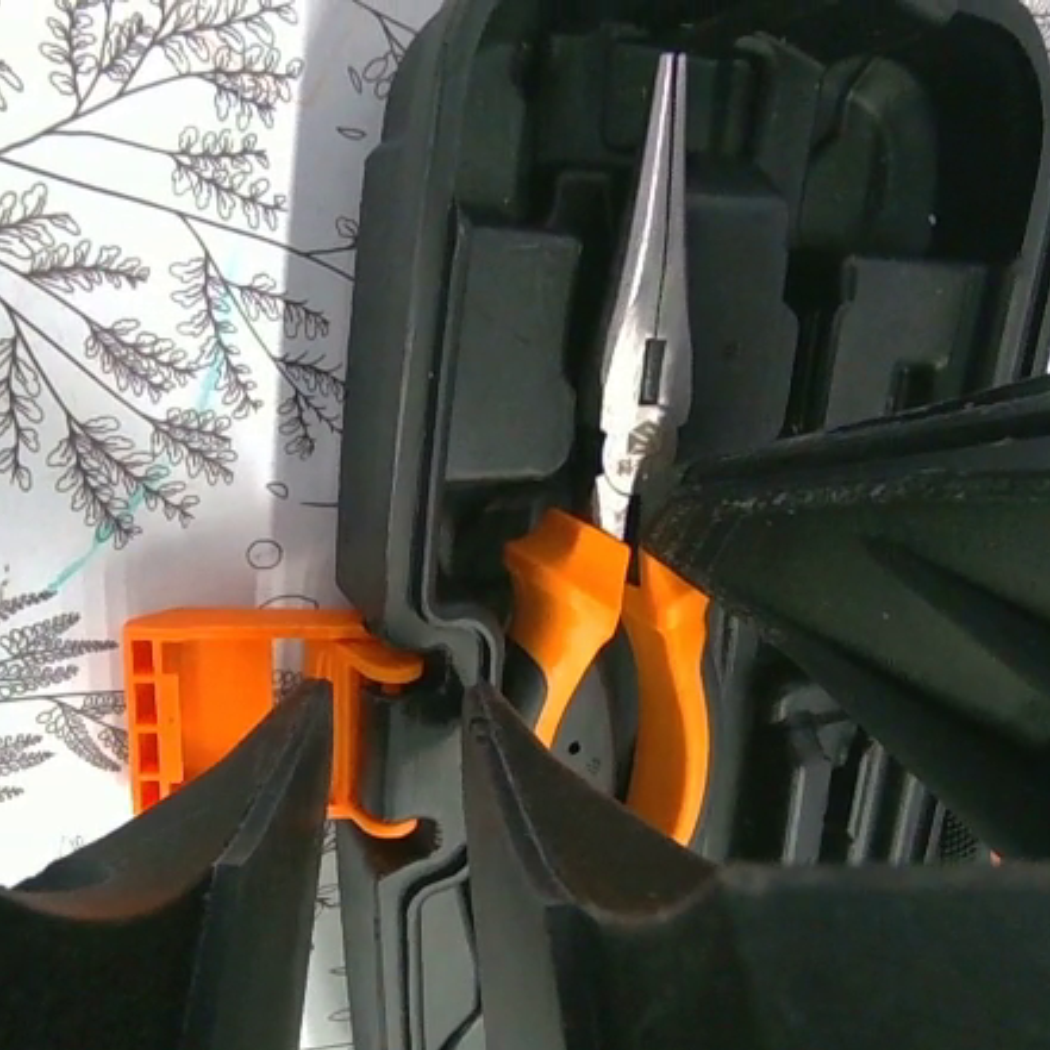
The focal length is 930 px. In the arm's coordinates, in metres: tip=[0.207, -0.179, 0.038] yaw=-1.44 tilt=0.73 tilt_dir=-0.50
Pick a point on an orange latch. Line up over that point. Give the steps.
Orange latch: pixel (196, 660)
Where the gripper would land: (392, 700)
Error right in the picture ≈ -0.025 m
Error up in the picture ≈ 0.002 m
Picture right, in the arm's axes = (cos(yaw), sin(yaw)) = (cos(-1.44), sin(-1.44)) = (0.130, -0.991)
Picture up, in the arm's axes = (-sin(yaw), cos(yaw)) = (0.991, 0.130)
Move = error right × picture right + error up × picture up = -0.025 × (0.130, -0.991) + 0.002 × (0.991, 0.130) = (-0.001, 0.025) m
New position = tip + move = (0.207, -0.179) + (-0.001, 0.025) = (0.206, -0.154) m
Length of the move = √((-0.001)² + 0.025²) = 0.025 m
Lined up to begin with (within 0.02 m)? 0.025 ≥ 0.02, so no
